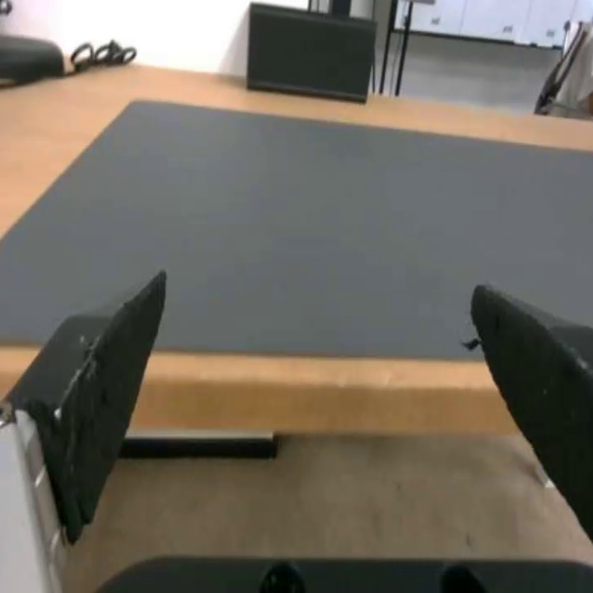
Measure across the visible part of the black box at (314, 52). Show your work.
Physical span ≈ 20.1 cm
Edge pixels: (249, 45), (372, 60)
Apparent span = √((372 - 249)² + (60 - 45)²) = 124 px
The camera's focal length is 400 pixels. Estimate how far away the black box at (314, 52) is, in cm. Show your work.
Depth = focal length · physical span / apparent span = 400 · 20.1 / 124 = 64.8 cm
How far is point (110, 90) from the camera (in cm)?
54.9
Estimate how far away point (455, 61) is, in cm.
287.2
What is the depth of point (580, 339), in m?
0.09
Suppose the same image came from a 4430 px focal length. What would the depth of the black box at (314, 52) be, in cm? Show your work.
Depth = focal length · physical span / apparent span = 4430 · 20.1 / 124 = 718.1 cm
